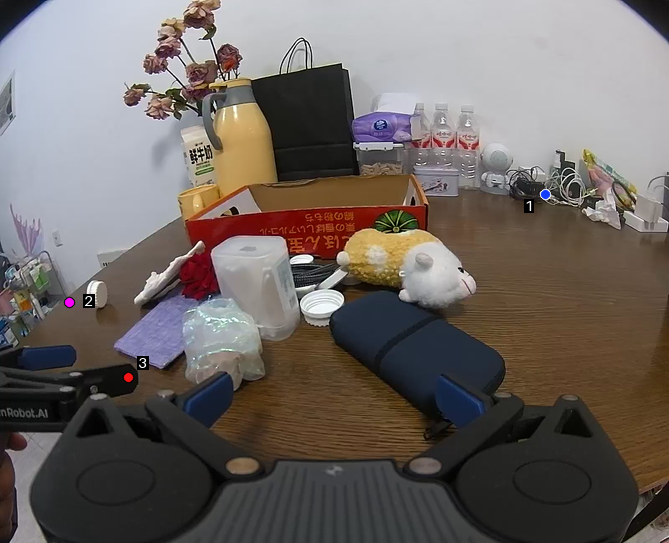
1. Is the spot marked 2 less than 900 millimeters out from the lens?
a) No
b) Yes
b
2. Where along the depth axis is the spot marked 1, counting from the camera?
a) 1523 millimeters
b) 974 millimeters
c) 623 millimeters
c
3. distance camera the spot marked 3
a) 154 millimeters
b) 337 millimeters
a
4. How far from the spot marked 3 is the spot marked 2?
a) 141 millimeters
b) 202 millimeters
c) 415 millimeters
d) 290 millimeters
c
